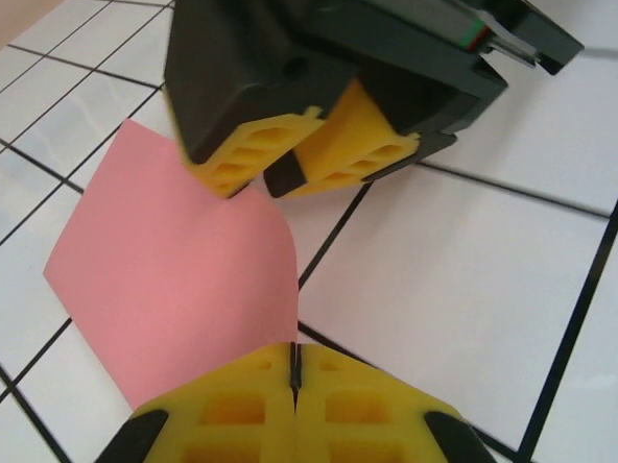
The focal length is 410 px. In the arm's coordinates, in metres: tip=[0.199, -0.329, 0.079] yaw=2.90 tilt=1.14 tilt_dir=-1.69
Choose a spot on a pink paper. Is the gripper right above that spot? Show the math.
Pink paper: pixel (136, 277)
Where the gripper would land: (349, 427)
Error right in the picture ≈ -0.086 m
Error up in the picture ≈ 0.060 m
Picture right, in the arm's axes = (cos(yaw), sin(yaw)) = (cos(2.90), sin(2.90)) = (-0.971, 0.239)
Picture up, in the arm's axes = (-sin(yaw), cos(yaw)) = (-0.239, -0.971)
Move = error right * picture right + error up * picture up = -0.086 * (-0.971, 0.239) + 0.060 * (-0.239, -0.971) = (0.069, -0.079) m
Goal = tip + move = (0.199, -0.329) + (0.069, -0.079) = (0.268, -0.408) m
Length of the move = sqrt(0.069^2 + (-0.079)^2) = 0.105 m
Lined up (within 0.02 m)? 0.105 >= 0.02, so no
